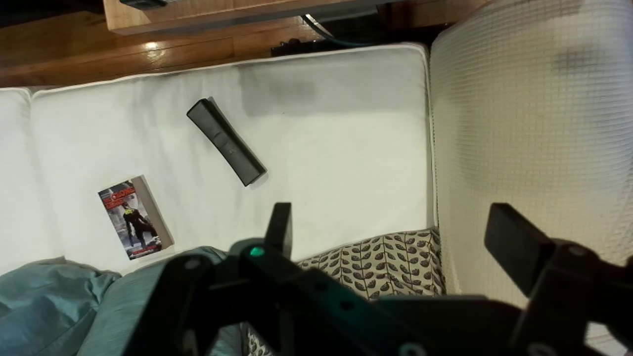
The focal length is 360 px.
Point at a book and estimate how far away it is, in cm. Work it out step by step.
Pixel: (128, 201)
Edges: (120, 183), (152, 253)
Size in the image = √((152 - 120)² + (253 - 183)²) = 77 px
Physical size ≈ 17.2 cm
Distance = focal length × physical size / size in the image = 360 × 17.2 / 77 = 80.4 cm
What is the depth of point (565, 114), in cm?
42.6
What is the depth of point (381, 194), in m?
0.697
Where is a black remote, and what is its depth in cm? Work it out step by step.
Pixel: (205, 114)
Edges: (196, 103), (257, 178)
Size in the image = √((257 - 196)² + (178 - 103)²) = 97 px
Physical size ≈ 19.3 cm
Distance = focal length × physical size / size in the image = 360 × 19.3 / 97 = 71.6 cm
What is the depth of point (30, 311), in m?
0.782
